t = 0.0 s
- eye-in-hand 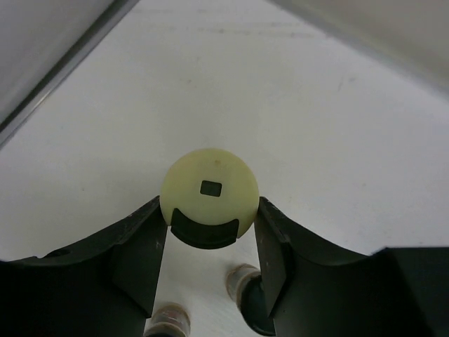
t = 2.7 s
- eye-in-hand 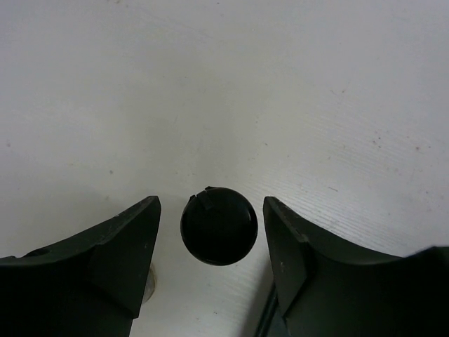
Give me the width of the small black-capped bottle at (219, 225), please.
4 centimetres
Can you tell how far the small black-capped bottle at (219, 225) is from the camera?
14 centimetres
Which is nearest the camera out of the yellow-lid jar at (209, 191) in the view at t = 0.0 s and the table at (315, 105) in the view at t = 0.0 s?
the yellow-lid jar
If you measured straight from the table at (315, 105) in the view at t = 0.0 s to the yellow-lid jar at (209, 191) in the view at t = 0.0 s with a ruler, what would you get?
28 centimetres
